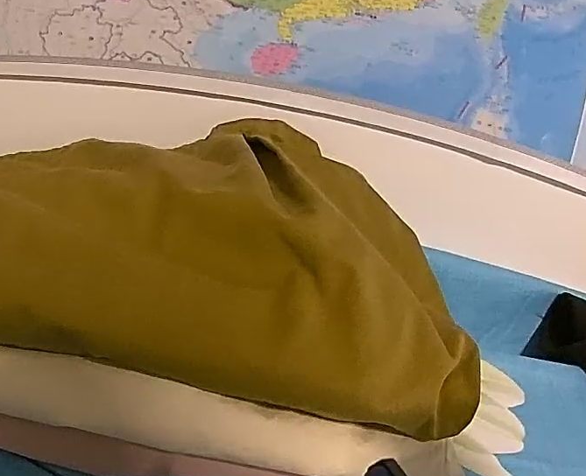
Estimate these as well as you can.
The surface at [517, 322] and the surface at [492, 372] are 0.146 m apart.
The surface at [492, 372] sits 0.359 m from the camera.
Along the camera's viewing axis, the surface at [158, 38] is 0.410 m out.
In camera coordinates, the surface at [85, 124] has a depth of 0.436 m.
The surface at [510, 63] is at a depth of 0.418 m.
The segment joining the surface at [85, 124] and the surface at [510, 63] has a length of 0.370 m.
The camera sees the surface at [172, 423] at a depth of 0.212 m.
In the real scene, the surface at [172, 423] and the surface at [524, 116] are separated by 0.388 m, point to point.
